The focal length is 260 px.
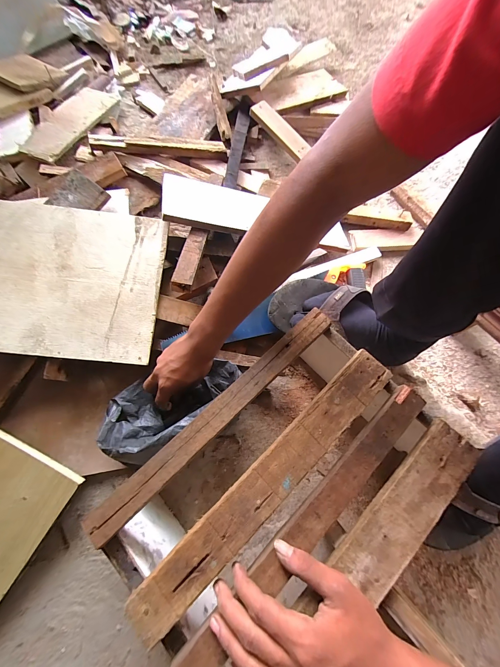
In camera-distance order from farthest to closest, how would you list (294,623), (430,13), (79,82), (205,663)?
(79,82)
(205,663)
(294,623)
(430,13)

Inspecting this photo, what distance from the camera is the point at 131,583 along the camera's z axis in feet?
0.88

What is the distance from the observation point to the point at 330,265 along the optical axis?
0.56 metres

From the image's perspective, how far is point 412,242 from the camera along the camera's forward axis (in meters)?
0.64

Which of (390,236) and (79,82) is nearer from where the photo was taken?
(390,236)

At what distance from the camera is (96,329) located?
17.15 inches

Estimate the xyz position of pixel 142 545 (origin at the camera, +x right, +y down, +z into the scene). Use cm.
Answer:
(-12.2, 23.9, 29.8)

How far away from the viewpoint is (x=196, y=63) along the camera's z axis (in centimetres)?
87.4

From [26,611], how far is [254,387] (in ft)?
1.50

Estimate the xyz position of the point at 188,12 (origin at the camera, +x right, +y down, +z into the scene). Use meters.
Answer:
(-0.224, -1.178, 0.972)

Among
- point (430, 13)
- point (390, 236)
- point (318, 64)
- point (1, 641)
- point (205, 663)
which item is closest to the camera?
point (430, 13)

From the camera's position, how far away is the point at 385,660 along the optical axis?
20.4cm

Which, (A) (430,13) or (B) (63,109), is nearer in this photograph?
(A) (430,13)

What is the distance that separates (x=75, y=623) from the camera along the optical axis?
367 mm

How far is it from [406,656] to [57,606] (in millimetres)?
449

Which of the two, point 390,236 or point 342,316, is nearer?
point 342,316

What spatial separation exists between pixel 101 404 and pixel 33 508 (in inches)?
6.33

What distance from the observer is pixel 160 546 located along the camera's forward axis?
1.066 ft

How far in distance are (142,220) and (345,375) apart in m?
0.44

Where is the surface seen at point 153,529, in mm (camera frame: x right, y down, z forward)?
(-123, 251, 338)

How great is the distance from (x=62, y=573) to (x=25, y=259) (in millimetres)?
485

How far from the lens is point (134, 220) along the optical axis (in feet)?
1.60

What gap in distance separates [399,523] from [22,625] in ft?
1.71
